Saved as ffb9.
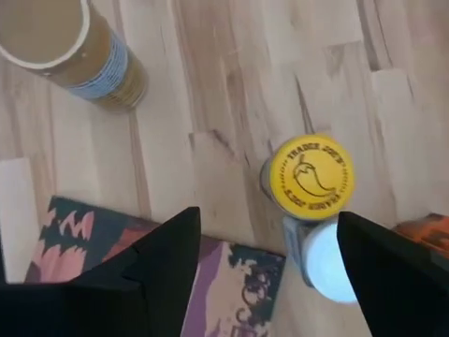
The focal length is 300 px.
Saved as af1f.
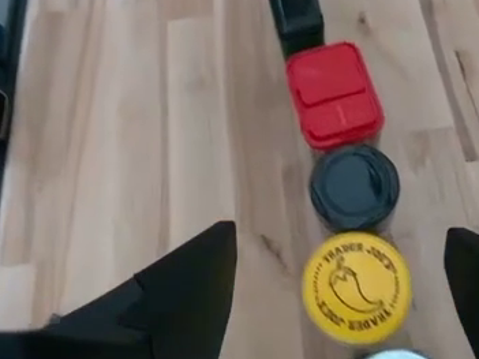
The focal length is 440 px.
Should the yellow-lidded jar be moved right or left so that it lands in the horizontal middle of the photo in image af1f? Left.
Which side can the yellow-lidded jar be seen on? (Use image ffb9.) Right.
